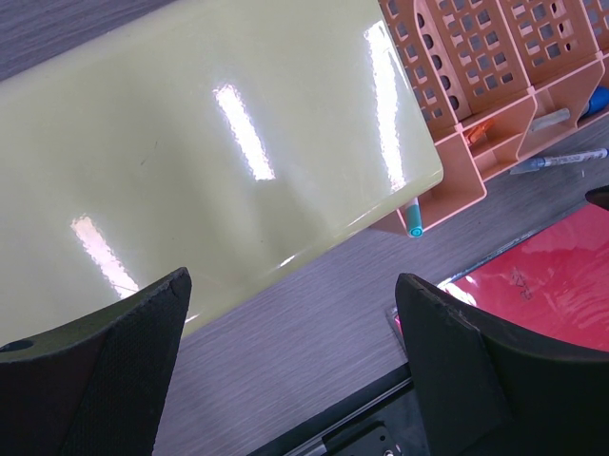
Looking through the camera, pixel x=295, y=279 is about 390 mm away.
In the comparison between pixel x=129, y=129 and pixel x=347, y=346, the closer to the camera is pixel x=129, y=129.
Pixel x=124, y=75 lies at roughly 170 mm from the camera.
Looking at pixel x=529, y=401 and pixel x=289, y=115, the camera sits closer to pixel x=529, y=401.
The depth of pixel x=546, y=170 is 441 mm.
